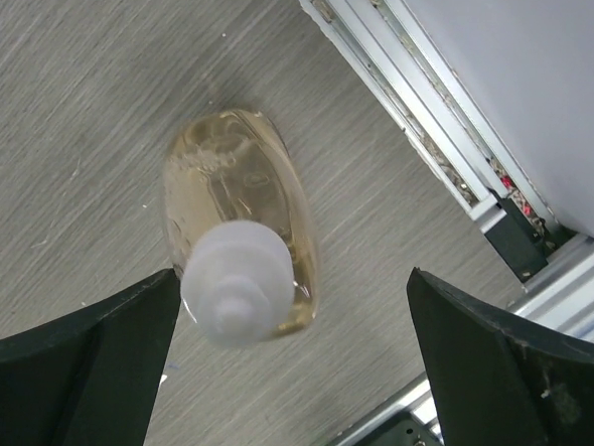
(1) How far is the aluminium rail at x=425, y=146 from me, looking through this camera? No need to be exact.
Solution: Approx. 12 in.
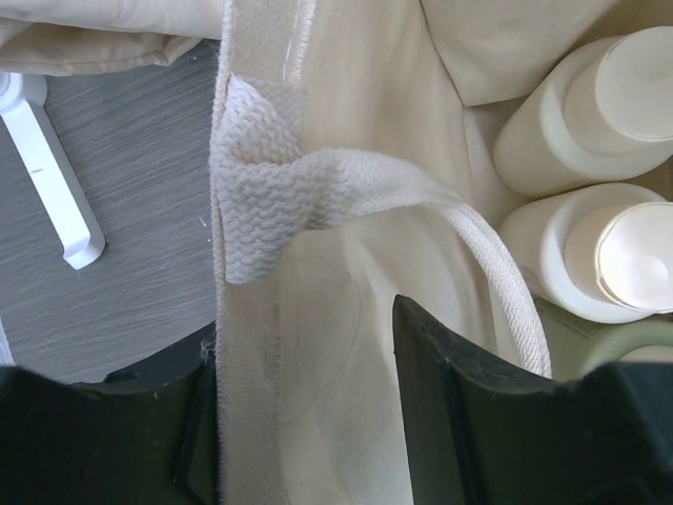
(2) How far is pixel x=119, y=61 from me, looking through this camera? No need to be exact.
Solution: Approx. 9 in.
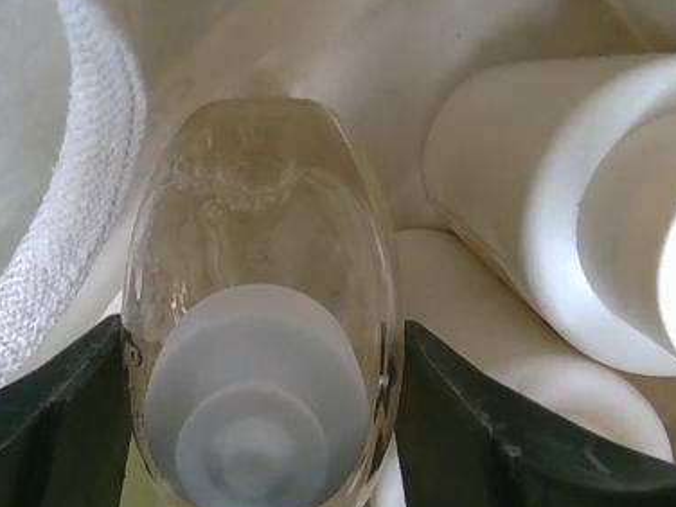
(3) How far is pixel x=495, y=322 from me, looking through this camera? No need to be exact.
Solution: Approx. 7 in.
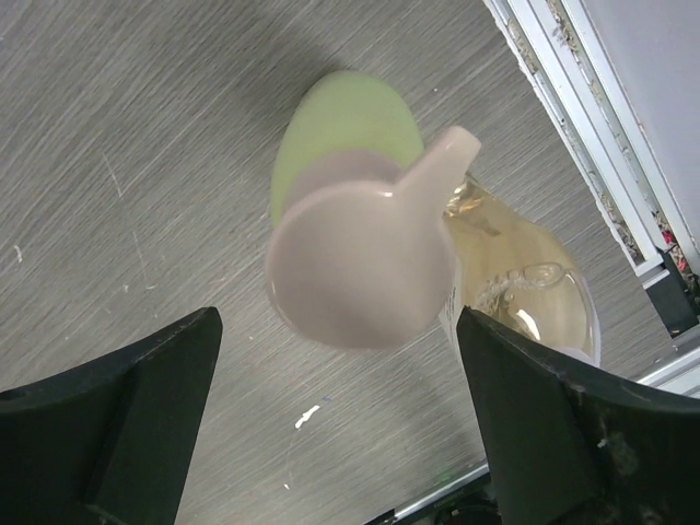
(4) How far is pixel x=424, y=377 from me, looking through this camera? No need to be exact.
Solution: Approx. 14 in.
